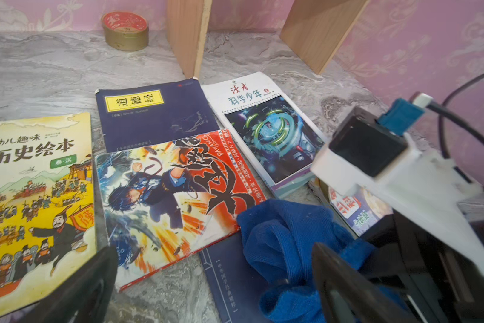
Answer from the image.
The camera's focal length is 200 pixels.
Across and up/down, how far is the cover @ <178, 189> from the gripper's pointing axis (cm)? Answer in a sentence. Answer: Go 5 cm left and 9 cm down.
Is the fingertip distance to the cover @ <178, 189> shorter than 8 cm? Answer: No
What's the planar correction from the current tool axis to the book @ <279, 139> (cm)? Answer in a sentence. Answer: Go 12 cm right and 8 cm down.
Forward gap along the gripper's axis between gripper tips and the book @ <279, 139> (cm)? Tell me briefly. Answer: 28 cm in the pointing direction.
